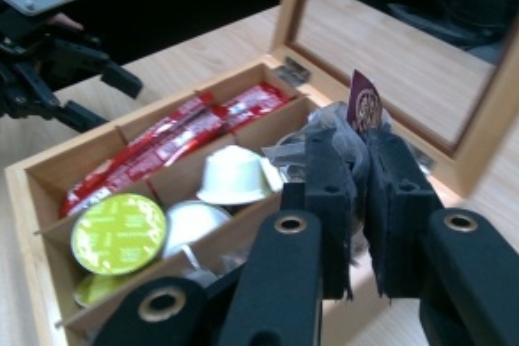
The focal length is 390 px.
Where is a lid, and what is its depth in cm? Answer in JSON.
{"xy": [119, 233], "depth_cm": 23.9}
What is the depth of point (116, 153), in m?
0.314
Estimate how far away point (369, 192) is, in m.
0.094
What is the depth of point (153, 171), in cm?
29.0
